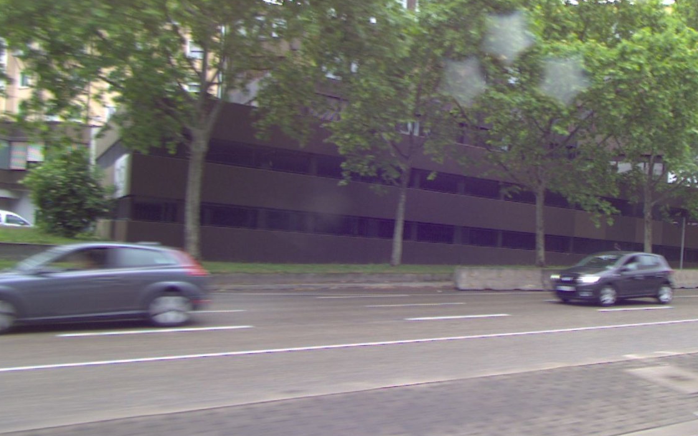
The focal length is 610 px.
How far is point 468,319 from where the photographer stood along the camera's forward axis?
11.7 metres

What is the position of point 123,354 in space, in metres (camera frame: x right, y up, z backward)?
(-2.74, -1.61, -7.80)

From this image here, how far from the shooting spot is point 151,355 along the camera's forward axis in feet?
25.1

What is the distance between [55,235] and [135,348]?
19.6m

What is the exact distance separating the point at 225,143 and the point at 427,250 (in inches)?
444

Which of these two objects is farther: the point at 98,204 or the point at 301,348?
the point at 98,204

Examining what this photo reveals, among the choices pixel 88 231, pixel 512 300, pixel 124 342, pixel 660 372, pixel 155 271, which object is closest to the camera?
pixel 660 372

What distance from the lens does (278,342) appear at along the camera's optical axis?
8.68 meters

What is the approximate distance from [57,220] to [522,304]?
72.6 feet

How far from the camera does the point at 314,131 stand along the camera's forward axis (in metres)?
29.2

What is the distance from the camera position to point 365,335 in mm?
9372

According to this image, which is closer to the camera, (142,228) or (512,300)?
(512,300)

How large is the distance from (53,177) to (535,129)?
21.8 meters

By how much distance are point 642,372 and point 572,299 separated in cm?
1088

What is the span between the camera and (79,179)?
2857 centimetres

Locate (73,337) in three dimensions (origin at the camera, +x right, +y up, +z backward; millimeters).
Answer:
(-3986, -1683, -9384)

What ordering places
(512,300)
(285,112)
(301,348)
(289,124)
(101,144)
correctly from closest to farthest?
(301,348) < (512,300) < (289,124) < (285,112) < (101,144)

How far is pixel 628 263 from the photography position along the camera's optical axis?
16820 millimetres

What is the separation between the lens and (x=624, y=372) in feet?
20.1

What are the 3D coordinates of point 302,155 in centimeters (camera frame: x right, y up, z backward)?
(-236, 313, -3287)

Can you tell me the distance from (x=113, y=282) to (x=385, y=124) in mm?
11269

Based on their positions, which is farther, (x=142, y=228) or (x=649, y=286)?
(x=142, y=228)

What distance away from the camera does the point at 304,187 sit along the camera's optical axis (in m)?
28.9
